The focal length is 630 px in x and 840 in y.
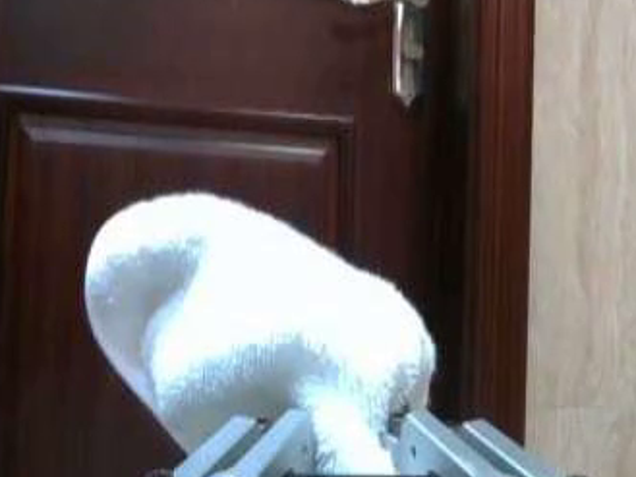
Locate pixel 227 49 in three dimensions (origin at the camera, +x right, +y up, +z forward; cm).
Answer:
(-11.3, 18.1, 78.4)

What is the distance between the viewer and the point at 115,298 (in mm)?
210

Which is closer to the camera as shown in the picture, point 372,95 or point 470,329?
point 470,329

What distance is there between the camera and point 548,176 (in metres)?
0.754

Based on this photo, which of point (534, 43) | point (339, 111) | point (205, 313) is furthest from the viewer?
point (339, 111)

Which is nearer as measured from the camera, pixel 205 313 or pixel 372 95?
pixel 205 313

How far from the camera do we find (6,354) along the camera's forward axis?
743 mm

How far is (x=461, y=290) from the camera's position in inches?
29.44

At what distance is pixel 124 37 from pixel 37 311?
0.268m

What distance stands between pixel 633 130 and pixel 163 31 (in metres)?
0.590

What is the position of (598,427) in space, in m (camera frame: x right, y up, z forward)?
(0.338, -0.169, 0.763)

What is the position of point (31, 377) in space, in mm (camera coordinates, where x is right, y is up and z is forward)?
(-337, -122, 749)

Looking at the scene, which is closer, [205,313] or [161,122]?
[205,313]

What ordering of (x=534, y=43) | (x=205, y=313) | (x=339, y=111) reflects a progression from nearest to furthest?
(x=205, y=313), (x=534, y=43), (x=339, y=111)

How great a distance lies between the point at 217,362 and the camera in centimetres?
18.6

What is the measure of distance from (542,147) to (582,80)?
84mm

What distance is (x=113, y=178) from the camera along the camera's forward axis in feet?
2.498

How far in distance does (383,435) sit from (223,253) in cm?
6.5

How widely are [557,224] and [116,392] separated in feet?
1.811

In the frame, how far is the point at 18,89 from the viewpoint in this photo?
2.427ft

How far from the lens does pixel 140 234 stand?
205mm

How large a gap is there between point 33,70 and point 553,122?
2.059 ft

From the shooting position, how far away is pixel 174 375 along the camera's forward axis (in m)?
0.194
